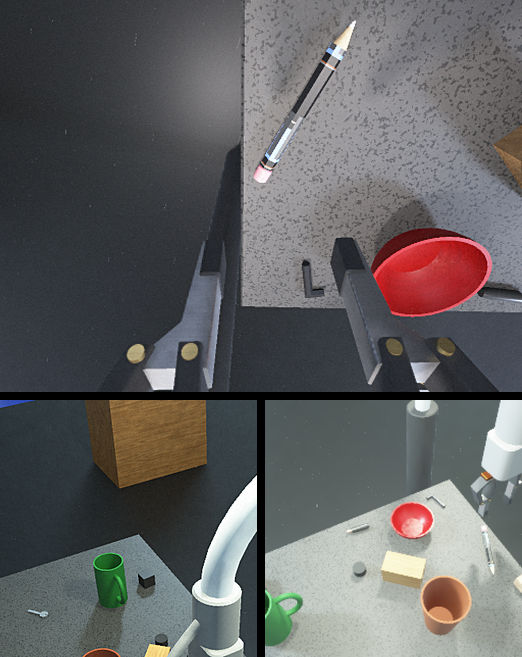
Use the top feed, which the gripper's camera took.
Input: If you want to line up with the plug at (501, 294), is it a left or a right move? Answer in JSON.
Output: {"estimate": "right"}
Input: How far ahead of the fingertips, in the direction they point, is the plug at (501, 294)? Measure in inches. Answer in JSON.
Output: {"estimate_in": 2.9}
